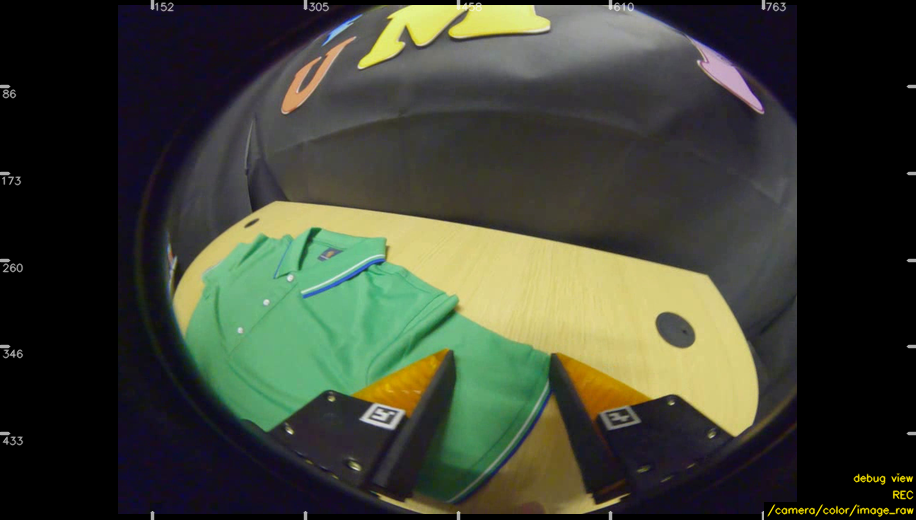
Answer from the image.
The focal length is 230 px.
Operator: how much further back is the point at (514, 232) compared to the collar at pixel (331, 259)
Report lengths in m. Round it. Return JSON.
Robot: {"result_m": 0.08}
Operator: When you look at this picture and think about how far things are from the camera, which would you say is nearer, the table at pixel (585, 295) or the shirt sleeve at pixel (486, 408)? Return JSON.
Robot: {"result": "shirt sleeve"}
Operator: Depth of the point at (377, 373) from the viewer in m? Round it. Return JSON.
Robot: {"result_m": 0.13}
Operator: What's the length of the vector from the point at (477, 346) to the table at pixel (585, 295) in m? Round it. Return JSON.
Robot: {"result_m": 0.12}
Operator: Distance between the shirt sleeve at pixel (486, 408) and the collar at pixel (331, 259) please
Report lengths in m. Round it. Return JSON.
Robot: {"result_m": 0.23}
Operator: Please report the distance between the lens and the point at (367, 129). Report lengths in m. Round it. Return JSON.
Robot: {"result_m": 0.30}
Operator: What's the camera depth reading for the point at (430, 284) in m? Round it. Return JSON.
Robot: {"result_m": 0.21}
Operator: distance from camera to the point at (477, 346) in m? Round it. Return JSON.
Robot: {"result_m": 0.15}
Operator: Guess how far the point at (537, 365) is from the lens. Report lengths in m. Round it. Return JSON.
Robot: {"result_m": 0.13}
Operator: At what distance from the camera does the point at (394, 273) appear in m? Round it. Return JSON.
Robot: {"result_m": 0.23}
